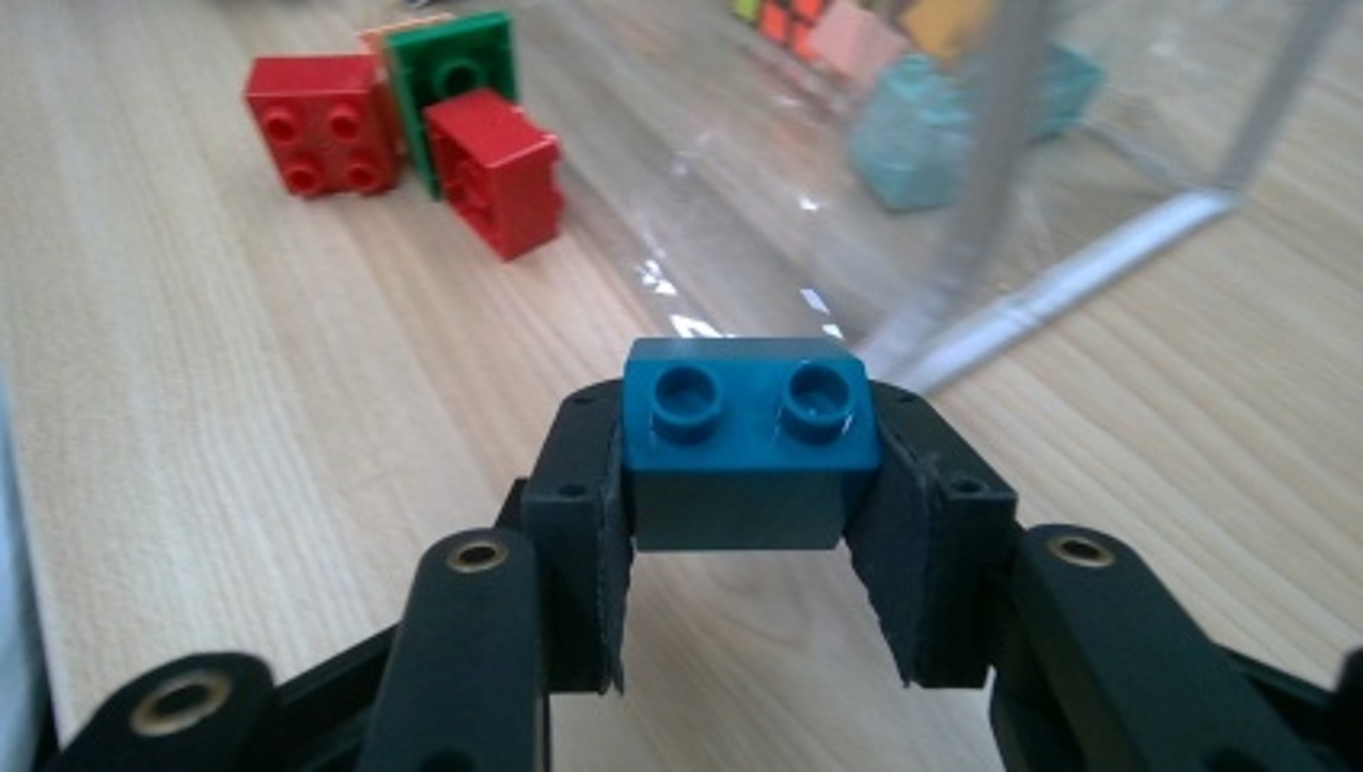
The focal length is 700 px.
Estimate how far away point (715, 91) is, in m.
0.252
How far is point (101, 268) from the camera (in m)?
0.182
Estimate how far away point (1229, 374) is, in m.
0.189
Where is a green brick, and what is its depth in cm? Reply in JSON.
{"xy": [458, 75], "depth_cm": 18.7}
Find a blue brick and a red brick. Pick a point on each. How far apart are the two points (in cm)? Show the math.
Blue brick: pixel (750, 439), depth ≈ 8.5 cm
Red brick: pixel (323, 123), depth ≈ 18.7 cm
Gap in the image plane ≈ 13.0 cm
Depth gap = 18.7 - 8.5 = 10.2 cm
Distance = sqrt(gap in the image plane^2 + depth gap^2) = sqrt(13.0^2 + 10.2^2) = 16.5 cm
